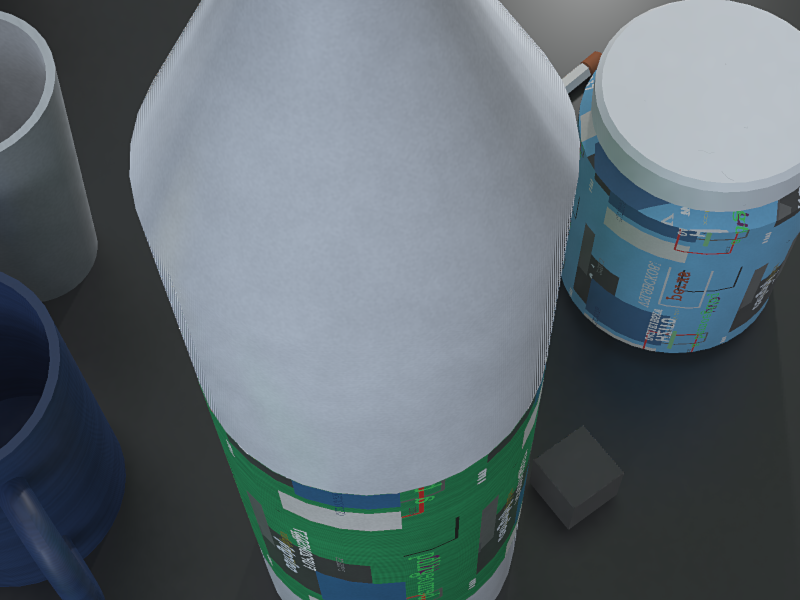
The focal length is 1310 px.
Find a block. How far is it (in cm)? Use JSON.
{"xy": [575, 476], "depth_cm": 44.5}
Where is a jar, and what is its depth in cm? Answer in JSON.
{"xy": [686, 175], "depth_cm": 39.7}
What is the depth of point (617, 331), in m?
0.483
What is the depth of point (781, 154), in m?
0.400
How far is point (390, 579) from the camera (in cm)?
36.2
